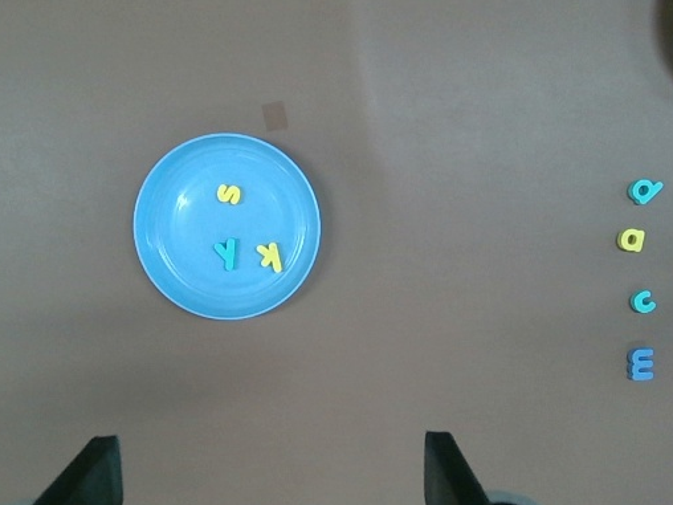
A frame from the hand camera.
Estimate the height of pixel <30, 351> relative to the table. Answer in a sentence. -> Its height is 0.0 inches.
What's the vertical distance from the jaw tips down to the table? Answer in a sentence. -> I'd estimate 16.2 inches.
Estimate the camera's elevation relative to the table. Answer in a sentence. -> It's 22.4 inches up.
